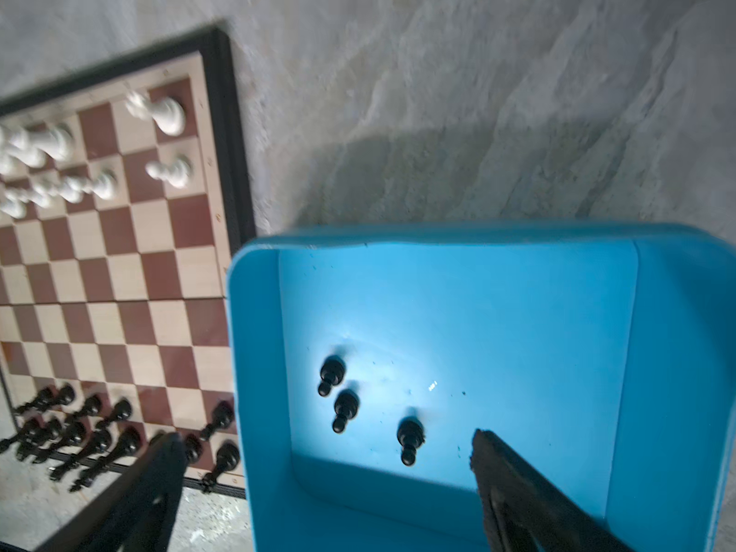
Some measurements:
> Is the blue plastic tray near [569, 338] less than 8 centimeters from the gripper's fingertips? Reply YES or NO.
NO
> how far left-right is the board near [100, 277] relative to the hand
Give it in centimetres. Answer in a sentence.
The lateral offset of the board near [100, 277] from the gripper fingertips is 16.5 centimeters left.
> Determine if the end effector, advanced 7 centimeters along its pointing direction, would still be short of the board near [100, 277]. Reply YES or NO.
YES
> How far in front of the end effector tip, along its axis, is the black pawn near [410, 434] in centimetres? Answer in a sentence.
Along the gripper's pointing direction, the black pawn near [410, 434] lies ahead of the fingertips by 6.3 centimeters.
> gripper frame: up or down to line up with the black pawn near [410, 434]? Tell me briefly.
Go down.
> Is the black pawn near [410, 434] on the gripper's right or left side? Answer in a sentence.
Relative to my fingers, the black pawn near [410, 434] is on my right.
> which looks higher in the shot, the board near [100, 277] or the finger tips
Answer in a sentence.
In the shot, the board near [100, 277] appears higher than the finger tips.
